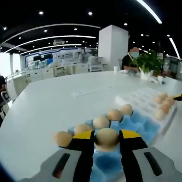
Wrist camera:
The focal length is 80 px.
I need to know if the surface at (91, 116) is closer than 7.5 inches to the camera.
no
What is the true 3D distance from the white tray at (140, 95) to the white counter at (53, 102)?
Approximately 16.6 inches.
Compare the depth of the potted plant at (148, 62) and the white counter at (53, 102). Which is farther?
The potted plant, I'd say.
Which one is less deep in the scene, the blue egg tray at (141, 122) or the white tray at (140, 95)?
It's the blue egg tray.
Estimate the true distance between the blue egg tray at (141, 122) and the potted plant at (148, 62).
Around 26.3 inches, point to point.
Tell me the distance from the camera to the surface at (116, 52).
Depth: 119.6 inches.
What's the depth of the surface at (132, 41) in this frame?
Around 154.3 inches.
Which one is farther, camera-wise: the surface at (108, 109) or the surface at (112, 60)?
The more distant is the surface at (112, 60).
